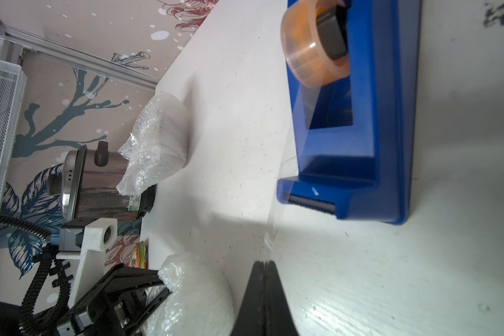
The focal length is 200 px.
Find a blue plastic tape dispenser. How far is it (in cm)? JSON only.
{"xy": [379, 122], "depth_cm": 9.5}
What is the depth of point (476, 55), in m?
0.107
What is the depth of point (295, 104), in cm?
12.5
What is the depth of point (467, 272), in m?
0.101
